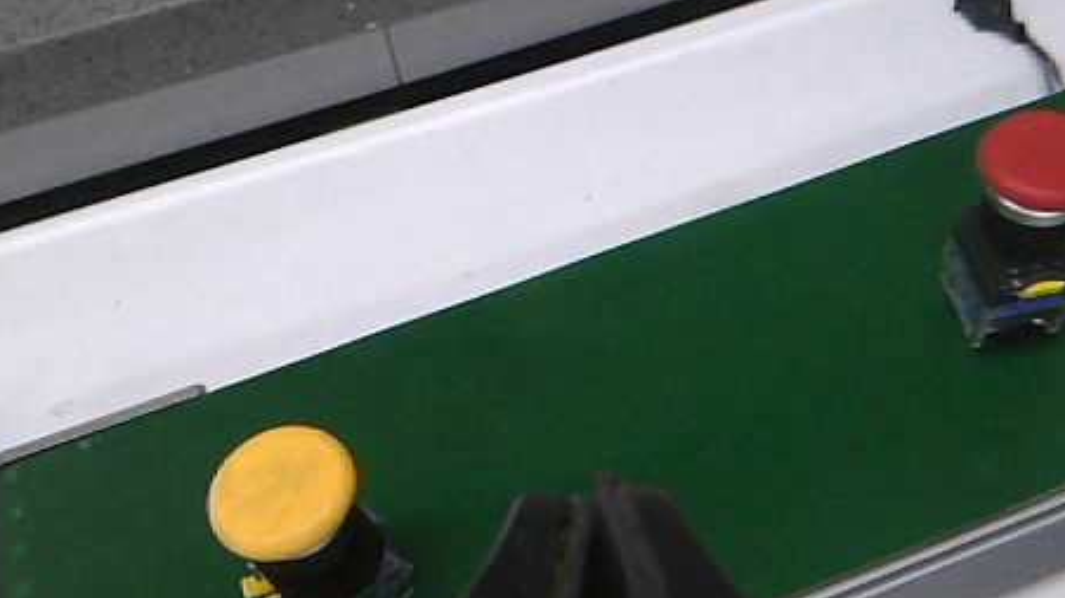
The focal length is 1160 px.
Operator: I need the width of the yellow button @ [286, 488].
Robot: The yellow button @ [286, 488] is roughly 3.9 centimetres across.
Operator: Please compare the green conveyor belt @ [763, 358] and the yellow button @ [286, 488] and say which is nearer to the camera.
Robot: Comparing the green conveyor belt @ [763, 358] and the yellow button @ [286, 488], the smaller distance from the camera belongs to the yellow button.
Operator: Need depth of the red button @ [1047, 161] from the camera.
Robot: The distance between the lens and the red button @ [1047, 161] is 34.4 centimetres.
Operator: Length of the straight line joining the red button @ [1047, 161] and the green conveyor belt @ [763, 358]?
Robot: As the crow flies, the red button @ [1047, 161] to the green conveyor belt @ [763, 358] is 11.0 centimetres.
